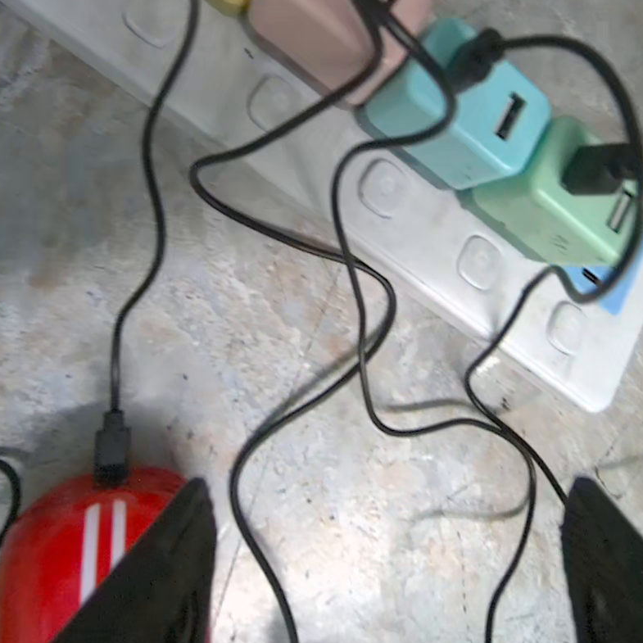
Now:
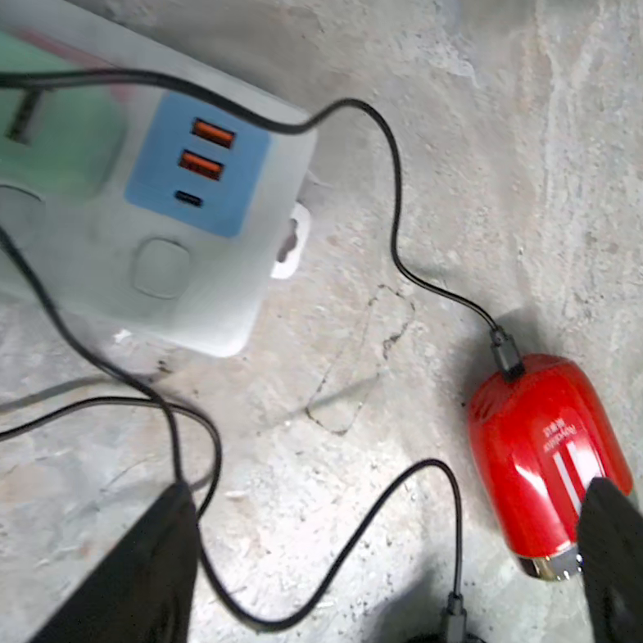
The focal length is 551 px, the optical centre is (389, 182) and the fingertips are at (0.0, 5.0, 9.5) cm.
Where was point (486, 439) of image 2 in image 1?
out of view
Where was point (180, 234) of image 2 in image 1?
[582, 303]
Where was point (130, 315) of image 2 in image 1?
[544, 361]
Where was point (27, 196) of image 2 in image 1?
[492, 248]
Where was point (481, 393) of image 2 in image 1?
out of view
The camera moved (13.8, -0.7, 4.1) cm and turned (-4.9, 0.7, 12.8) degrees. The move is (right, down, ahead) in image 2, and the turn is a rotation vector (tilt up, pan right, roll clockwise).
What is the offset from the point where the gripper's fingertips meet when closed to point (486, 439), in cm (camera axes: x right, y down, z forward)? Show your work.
Same point in image 1: out of view, so can't triangulate
Estimated depth ≈ 20.1 cm
Right of the camera ≈ 3.6 cm
Down from the camera ≈ 8.8 cm
Offset = (right, down, depth) - fingertips = (3.6, 8.8, 20.1) - (0.0, 5.0, 9.5) = (3.6, 3.8, 10.6) cm
Between the fingers? no
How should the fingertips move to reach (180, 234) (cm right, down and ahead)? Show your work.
Same point in image 1: (582, 303)
Lens distortion: small
With the camera's turn undone = (582, 303) rotated by (4.9, -0.7, -12.8) degrees = (589, 210)
Shift in x = 589 - 180 = 409 px
Pixels from centre = 589 - 389 = 200 px
Depth = (focal length * move right - pixels from centre * move ahead) / shift = (551 * 13.8 - 200 * 4.1) / 409 = (7603.8 - 820) / 409 = 6783.8 / 409 = 16.6 cm
Right of the camera = (x - centre x) * depth / focal length = (180 - 389) * 16.6 / 551 = -6.3 cm
Down from the camera = (y - centre y) * depth / focal length = (234 - 182) * 16.6 / 551 = 1.6 cm
Offset = (right, down, depth) - fingertips = (-6.3, 1.6, 16.6) - (0.0, 5.0, 9.5) = (-6.3, -3.4, 7.1) cm
Between the fingers? no
